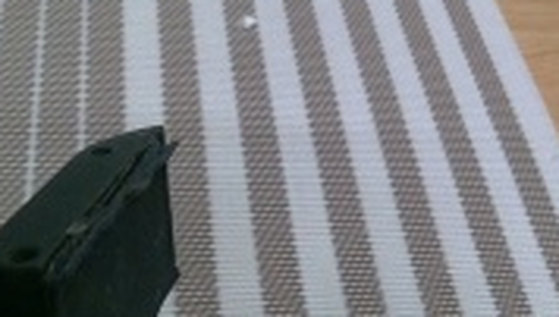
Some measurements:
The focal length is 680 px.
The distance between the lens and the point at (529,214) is 21.7 cm.
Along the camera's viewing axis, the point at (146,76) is 21.9 cm out.
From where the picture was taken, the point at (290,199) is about 20.3 cm away.
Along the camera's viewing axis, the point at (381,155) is 21.9 cm out.
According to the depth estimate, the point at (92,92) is 21.1 cm from the camera.
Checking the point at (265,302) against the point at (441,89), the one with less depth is the point at (265,302).
